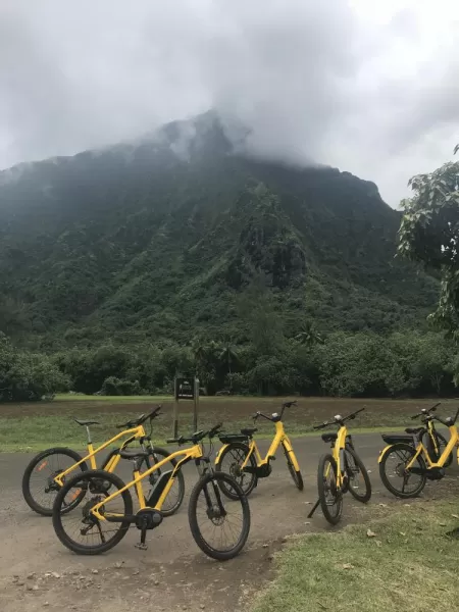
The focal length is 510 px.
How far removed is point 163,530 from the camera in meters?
5.34

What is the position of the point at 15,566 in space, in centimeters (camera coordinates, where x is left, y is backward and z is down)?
(185, -439, 225)

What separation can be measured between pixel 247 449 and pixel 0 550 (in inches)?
126

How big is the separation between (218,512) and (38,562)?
1642 millimetres

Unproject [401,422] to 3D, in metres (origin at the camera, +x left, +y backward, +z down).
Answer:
(-7.44, -21.95, 5.06)

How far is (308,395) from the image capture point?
61.1 meters

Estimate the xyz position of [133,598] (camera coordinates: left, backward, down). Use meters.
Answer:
(0.71, -3.76, 2.17)

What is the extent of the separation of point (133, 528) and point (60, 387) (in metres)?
52.0

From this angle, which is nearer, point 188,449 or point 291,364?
point 188,449

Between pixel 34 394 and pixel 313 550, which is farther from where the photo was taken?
pixel 34 394

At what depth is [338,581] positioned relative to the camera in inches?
152

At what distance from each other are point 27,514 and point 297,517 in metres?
3.14

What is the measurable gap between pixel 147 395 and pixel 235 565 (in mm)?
60076

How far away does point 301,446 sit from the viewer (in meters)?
11.4

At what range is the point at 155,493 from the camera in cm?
475

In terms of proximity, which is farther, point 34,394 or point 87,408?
point 34,394

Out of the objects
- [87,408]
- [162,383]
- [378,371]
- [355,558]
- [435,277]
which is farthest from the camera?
[162,383]

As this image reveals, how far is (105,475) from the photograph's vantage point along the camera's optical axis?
4645mm

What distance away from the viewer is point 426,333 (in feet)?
225

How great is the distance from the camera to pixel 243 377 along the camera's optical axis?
6519cm

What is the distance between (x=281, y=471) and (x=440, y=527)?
3.47 meters

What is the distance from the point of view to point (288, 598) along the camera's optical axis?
3590 mm

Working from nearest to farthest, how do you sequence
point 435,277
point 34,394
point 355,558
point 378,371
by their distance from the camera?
1. point 355,558
2. point 435,277
3. point 34,394
4. point 378,371
